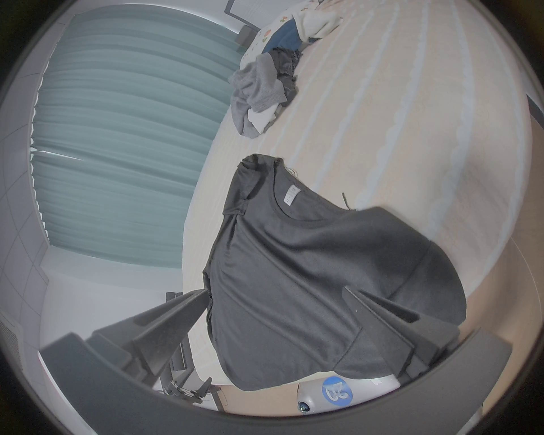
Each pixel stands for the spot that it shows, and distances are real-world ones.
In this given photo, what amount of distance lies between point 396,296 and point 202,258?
681 millimetres

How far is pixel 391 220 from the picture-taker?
0.108 meters

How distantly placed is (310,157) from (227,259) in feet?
1.047

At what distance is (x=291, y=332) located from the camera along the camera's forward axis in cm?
17.6

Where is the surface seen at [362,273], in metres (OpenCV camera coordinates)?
(0.092, 0.055, 0.127)

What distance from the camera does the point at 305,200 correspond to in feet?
0.698

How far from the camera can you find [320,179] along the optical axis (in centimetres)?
20.1

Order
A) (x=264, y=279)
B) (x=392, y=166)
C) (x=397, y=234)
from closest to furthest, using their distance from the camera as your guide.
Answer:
(x=397, y=234) → (x=392, y=166) → (x=264, y=279)

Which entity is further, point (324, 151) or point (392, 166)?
point (324, 151)

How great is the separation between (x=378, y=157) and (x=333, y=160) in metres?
0.062

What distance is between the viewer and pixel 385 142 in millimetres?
131

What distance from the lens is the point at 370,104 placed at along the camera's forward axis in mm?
146

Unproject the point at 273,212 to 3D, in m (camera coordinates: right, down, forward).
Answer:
(0.003, -0.009, 0.259)

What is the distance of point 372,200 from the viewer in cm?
14.0

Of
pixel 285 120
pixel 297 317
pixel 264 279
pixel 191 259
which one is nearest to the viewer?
pixel 297 317

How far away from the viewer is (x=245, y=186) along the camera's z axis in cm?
30.6

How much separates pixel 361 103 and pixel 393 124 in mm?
67

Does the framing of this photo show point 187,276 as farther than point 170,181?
No

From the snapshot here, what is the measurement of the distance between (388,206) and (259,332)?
11.16 inches

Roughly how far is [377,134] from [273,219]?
7.89 inches

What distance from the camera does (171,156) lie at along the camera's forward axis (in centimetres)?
128.6

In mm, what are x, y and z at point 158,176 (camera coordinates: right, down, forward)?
(-1243, -455, 1342)

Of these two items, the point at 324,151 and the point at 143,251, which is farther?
the point at 143,251
